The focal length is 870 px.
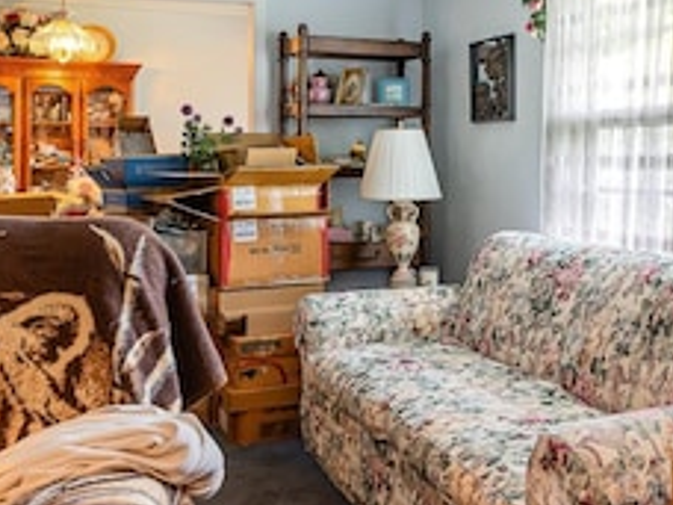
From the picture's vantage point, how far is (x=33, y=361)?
71.2 inches

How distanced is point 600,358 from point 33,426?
169cm

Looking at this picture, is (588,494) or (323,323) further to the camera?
(323,323)

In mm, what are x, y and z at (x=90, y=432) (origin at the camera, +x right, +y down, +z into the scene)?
(-397, 292, 1602)

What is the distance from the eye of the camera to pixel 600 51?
3.29 meters

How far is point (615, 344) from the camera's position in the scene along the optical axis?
2684 mm

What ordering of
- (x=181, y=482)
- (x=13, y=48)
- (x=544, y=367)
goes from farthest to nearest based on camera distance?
(x=13, y=48) > (x=544, y=367) > (x=181, y=482)

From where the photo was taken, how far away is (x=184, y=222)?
423cm

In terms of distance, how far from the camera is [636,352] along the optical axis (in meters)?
2.59

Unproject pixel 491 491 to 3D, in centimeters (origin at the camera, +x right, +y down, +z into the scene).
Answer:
(38, 55, 209)

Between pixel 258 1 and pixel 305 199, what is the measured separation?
52.9 inches

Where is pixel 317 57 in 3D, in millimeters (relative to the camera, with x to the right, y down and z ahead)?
(-86, -1057, 4671)

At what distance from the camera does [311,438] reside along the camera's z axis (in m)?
3.65

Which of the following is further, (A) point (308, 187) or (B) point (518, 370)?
(A) point (308, 187)

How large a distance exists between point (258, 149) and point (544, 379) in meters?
1.75

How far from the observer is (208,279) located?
4077 mm

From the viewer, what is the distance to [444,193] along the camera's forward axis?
15.4 ft

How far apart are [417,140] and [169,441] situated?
284 centimetres

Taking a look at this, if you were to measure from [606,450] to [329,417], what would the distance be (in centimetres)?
168

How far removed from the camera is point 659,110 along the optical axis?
2.99m

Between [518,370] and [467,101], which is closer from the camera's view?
[518,370]

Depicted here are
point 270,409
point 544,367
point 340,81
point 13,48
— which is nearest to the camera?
point 544,367

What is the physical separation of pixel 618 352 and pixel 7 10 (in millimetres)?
5253
